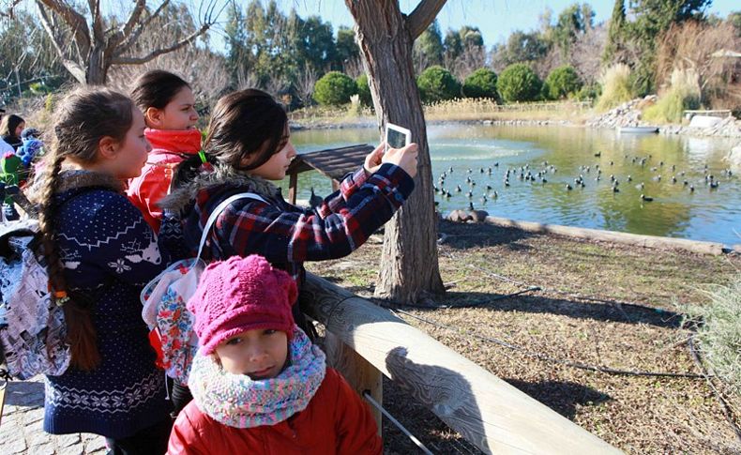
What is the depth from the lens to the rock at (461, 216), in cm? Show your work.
Opposite edges: (447, 216), (473, 217)
Physical size parallel to the image plane ≈ 40.3 cm
Apparent size = √((473 − 447)² + (217 − 216)²) = 26 px
Focal length ≈ 560 px
Depth = focal length × physical size ÷ apparent size = 560 × 40.3 ÷ 26 = 868.0 cm
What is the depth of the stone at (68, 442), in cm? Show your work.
Opposite edges: (51, 436), (79, 434)
Physical size parallel to the image plane ≈ 13.8 cm
Apparent size = √((79 − 51)² + (436 − 434)²) = 28 px
Depth = focal length × physical size ÷ apparent size = 560 × 13.8 ÷ 28 = 276.0 cm
